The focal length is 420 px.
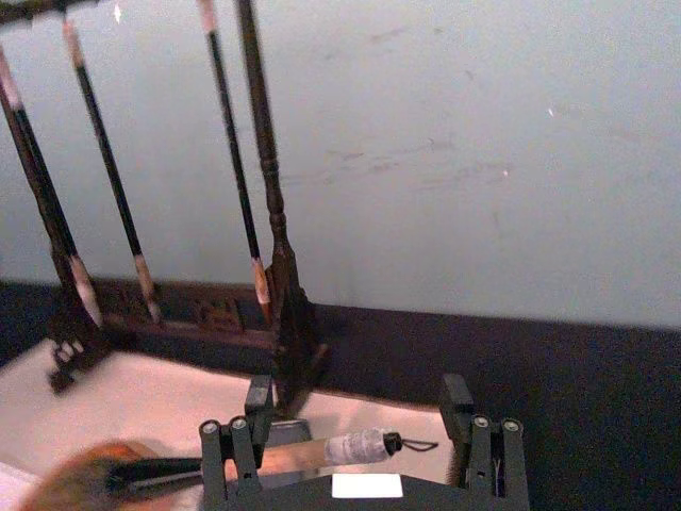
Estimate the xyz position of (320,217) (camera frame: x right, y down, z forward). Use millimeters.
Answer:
(-20, -44, 484)

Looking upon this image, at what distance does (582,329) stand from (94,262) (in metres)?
0.68

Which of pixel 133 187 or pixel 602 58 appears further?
pixel 133 187

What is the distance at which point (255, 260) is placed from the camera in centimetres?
31.7

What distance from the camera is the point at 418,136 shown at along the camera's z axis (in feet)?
1.34

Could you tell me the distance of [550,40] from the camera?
340 mm

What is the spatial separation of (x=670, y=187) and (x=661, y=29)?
0.410 ft

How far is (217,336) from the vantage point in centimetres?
38.1

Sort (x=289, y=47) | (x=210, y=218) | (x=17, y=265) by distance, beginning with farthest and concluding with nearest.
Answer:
(x=17, y=265), (x=210, y=218), (x=289, y=47)

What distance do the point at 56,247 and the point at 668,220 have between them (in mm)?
561

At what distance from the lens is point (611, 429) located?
29.6 cm

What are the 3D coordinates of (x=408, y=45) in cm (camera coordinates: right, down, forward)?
(6.4, -19.2, 37.9)

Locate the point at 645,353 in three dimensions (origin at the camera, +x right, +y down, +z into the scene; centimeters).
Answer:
(26.6, 8.5, 35.9)

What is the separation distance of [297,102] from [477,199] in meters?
0.21

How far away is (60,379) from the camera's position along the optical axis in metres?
0.42

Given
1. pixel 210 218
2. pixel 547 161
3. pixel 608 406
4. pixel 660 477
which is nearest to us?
pixel 660 477

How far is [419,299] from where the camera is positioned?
480mm

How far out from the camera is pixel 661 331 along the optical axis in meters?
0.38

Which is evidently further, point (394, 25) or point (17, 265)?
point (17, 265)

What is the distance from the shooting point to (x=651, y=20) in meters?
0.31

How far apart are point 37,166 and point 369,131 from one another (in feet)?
1.00

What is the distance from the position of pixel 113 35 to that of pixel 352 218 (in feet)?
1.16

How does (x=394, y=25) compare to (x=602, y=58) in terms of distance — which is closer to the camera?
(x=602, y=58)
